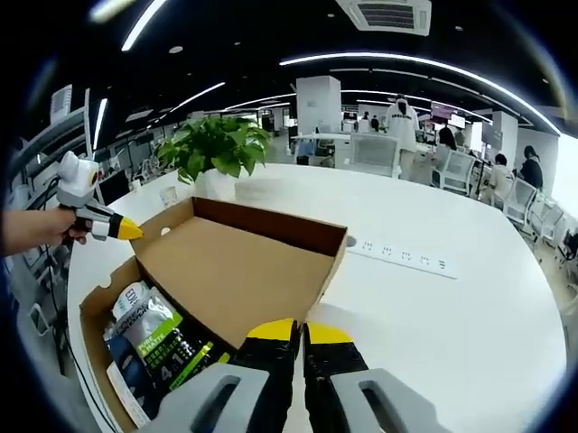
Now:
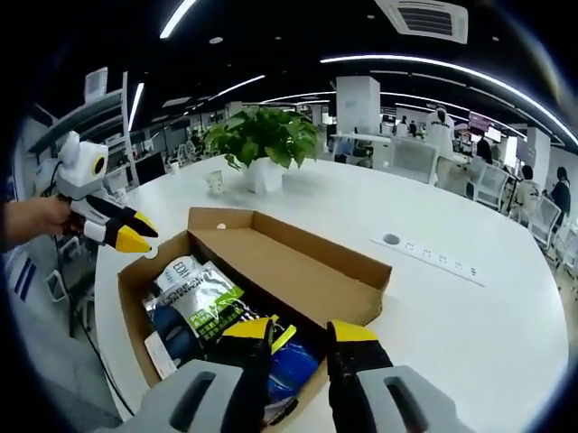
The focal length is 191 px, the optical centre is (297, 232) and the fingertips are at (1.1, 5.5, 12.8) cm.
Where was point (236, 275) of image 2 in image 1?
[173, 301]
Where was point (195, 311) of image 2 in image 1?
[142, 340]
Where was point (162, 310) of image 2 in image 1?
[116, 340]
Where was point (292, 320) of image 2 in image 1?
[223, 347]
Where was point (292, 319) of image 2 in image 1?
[223, 346]
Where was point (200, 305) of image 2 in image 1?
[145, 333]
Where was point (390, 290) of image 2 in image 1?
[345, 298]
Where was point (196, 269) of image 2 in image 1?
[144, 295]
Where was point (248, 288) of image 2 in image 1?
[184, 314]
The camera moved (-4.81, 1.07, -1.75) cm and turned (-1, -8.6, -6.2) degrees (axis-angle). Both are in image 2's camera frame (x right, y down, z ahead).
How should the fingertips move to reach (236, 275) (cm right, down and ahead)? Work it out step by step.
Match in image 1: (173, 301)
Lens distortion: too large to triangulate
Estimated depth ≈ 21.0 cm
Right of the camera ≈ -7.2 cm
Down from the camera ≈ 5.0 cm
Offset = (right, down, depth) - fingertips = (-7.2, 5.0, 21.0) - (1.1, 5.5, 12.8) = (-8.3, -0.5, 8.2) cm
Between the fingers? no
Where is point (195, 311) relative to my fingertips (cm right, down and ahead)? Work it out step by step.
Match in image 1: (142, 340)
Lens distortion: too large to triangulate
Estimated depth ≈ 17.6 cm
Right of the camera ≈ -11.3 cm
Down from the camera ≈ 8.7 cm
Offset = (right, down, depth) - fingertips = (-11.3, 8.7, 17.6) - (1.1, 5.5, 12.8) = (-12.4, 3.2, 4.8) cm
Between the fingers? no
